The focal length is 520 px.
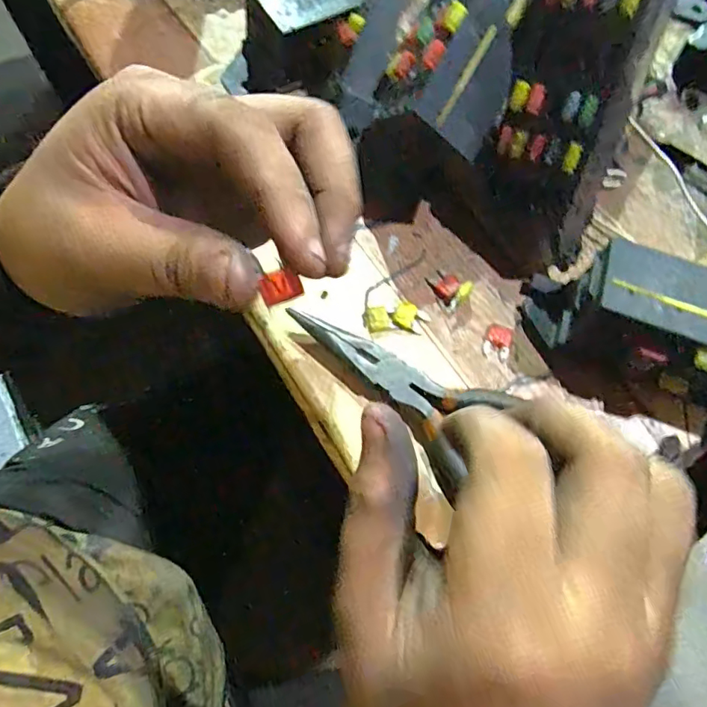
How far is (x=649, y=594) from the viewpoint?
126mm

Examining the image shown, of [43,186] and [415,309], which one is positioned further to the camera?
[415,309]

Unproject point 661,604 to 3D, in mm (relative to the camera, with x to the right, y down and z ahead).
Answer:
(75, 61, 127)

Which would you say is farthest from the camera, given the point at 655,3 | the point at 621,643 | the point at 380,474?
the point at 655,3

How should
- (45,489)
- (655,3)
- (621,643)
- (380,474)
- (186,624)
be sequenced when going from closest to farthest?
(621,643), (380,474), (655,3), (186,624), (45,489)

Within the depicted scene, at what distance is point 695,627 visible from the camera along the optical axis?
1025 mm

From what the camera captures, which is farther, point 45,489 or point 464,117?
point 45,489

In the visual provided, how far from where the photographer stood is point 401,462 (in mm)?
142

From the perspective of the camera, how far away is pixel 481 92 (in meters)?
0.220

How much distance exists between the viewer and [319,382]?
0.762 feet

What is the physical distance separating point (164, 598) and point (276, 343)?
22.1 cm

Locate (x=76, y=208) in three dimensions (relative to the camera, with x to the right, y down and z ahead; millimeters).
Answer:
(-76, -40, 144)

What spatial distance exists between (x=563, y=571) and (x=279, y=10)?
286 millimetres

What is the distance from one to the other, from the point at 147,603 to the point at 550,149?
362 millimetres

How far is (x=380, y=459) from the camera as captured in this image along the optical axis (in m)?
0.142

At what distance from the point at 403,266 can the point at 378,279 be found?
0.58 inches

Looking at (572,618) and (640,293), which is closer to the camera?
(572,618)

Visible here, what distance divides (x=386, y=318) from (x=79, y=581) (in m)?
0.230

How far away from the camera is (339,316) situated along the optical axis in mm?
244

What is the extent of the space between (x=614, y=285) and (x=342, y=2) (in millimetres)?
207

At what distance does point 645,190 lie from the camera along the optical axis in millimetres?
277

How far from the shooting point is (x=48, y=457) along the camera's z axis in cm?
47.2

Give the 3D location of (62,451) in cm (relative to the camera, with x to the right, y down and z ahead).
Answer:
(-25.5, 8.4, 47.7)
